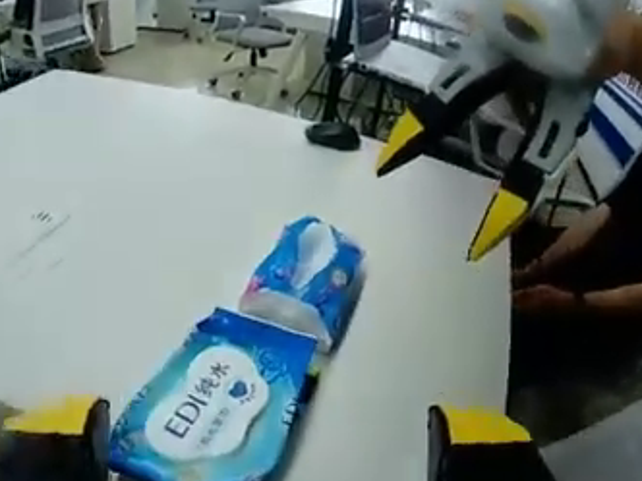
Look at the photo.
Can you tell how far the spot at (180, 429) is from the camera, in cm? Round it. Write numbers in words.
Twenty-six centimetres.
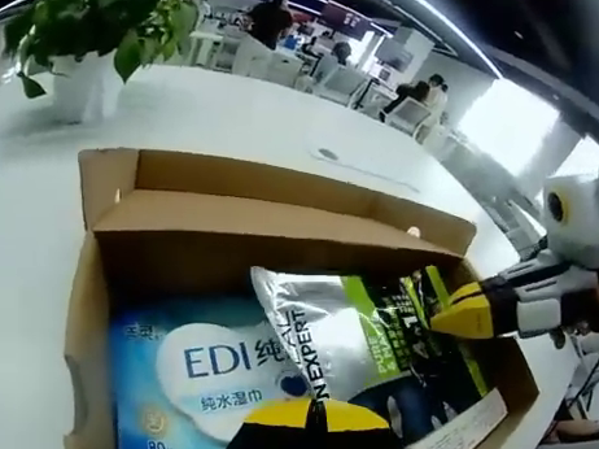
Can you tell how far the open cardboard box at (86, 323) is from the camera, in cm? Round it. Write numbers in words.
Eight centimetres.
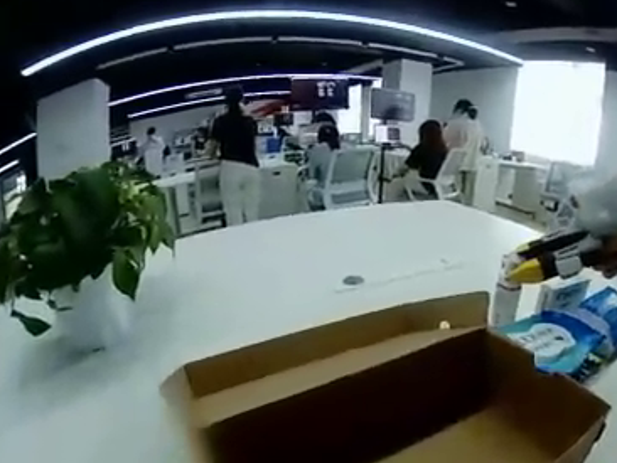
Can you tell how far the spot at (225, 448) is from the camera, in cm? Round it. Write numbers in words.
Twenty-three centimetres.
